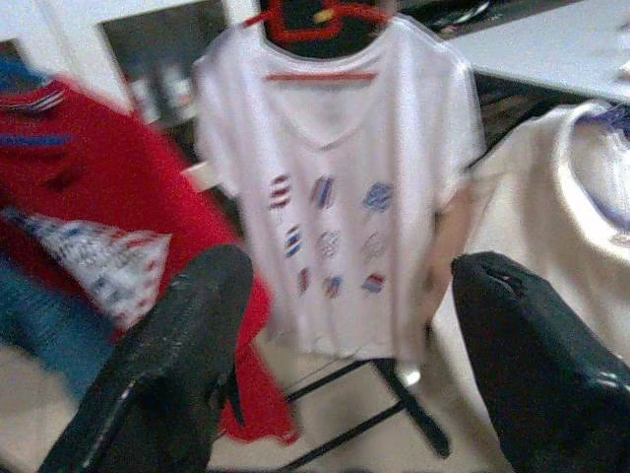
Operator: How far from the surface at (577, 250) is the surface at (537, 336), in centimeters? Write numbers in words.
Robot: thirty-three centimetres
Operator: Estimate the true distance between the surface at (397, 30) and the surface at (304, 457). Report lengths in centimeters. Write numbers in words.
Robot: eighty-five centimetres
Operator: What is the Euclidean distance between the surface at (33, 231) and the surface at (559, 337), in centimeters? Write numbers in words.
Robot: fifty-four centimetres
